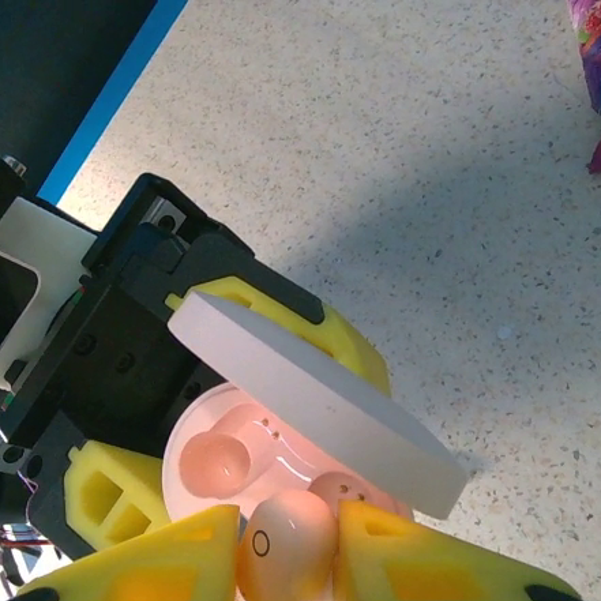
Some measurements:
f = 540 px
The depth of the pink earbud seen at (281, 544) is 3.3 inches.
